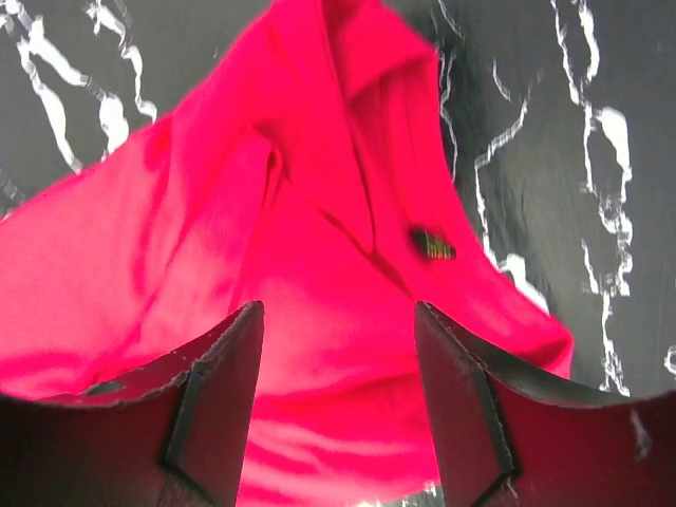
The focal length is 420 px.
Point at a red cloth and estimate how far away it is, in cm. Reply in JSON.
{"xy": [280, 189], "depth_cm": 17.5}
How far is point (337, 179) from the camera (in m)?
0.176
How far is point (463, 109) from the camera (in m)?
0.179
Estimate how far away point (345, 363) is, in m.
0.202
